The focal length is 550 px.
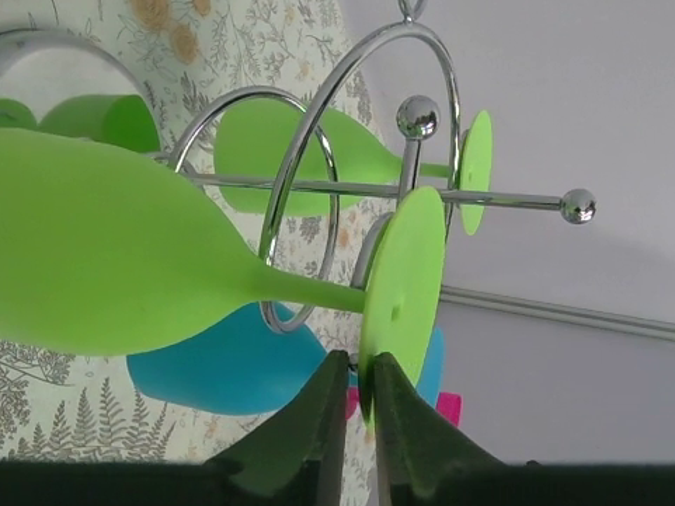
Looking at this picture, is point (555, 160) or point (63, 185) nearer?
point (63, 185)

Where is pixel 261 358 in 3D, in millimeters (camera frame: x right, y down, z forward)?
(-41, 57, 295)

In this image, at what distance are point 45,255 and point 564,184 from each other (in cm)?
76.5

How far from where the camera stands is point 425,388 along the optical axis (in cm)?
30.2

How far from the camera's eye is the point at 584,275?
982 millimetres

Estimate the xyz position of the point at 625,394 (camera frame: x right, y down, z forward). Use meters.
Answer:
(0.556, 0.273, 1.001)

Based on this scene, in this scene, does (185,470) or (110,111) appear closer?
(185,470)

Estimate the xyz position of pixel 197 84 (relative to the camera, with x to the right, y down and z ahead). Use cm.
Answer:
(-11.2, -13.5, 45.6)

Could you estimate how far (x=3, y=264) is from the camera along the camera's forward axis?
0.546 feet

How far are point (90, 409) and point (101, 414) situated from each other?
0.039 feet

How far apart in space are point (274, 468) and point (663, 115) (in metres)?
0.71

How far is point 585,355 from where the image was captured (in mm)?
1063

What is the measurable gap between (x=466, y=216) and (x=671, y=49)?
41.8cm

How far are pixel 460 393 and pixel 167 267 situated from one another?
1.03 metres

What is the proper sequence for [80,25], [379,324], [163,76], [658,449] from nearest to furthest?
[379,324], [80,25], [163,76], [658,449]

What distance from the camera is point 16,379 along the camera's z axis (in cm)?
34.3

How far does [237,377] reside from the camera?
295 mm

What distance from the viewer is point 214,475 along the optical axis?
0.03 metres

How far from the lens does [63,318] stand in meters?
0.17

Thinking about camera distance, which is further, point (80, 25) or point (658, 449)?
point (658, 449)

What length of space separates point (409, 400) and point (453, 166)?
0.21 m

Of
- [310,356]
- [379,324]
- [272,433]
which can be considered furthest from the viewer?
[310,356]

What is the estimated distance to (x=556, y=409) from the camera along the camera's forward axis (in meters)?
1.03
